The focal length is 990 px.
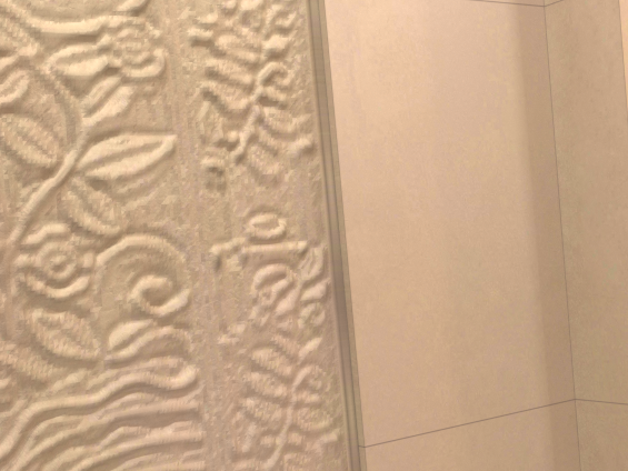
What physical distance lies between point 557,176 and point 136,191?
71 centimetres

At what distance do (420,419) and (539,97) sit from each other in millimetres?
556

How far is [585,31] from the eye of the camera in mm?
1531

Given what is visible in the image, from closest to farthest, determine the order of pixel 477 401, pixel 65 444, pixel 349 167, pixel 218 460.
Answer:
1. pixel 65 444
2. pixel 218 460
3. pixel 349 167
4. pixel 477 401

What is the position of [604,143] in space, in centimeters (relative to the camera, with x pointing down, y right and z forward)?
(-14, 45, 151)

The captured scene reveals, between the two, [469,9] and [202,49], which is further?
[469,9]

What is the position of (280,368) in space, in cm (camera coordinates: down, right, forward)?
(18, -5, 133)

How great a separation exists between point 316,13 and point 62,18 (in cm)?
35

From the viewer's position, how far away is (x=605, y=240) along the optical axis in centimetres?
152

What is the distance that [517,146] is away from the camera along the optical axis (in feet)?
5.09

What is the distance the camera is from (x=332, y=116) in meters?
1.38

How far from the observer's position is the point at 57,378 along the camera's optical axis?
118 centimetres

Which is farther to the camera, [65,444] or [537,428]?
[537,428]

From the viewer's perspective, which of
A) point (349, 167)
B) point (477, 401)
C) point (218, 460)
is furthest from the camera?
point (477, 401)

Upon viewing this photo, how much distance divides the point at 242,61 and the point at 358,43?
0.18 m

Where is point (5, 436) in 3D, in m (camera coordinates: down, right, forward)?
(0.23, -0.36, 1.14)

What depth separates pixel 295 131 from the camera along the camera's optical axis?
1367 millimetres

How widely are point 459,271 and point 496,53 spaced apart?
0.35 metres

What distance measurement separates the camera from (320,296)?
137cm

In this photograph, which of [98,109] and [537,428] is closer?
[98,109]

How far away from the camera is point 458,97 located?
149 cm

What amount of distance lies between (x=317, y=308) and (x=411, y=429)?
0.75 ft

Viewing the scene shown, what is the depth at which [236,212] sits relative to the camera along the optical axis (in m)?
1.31
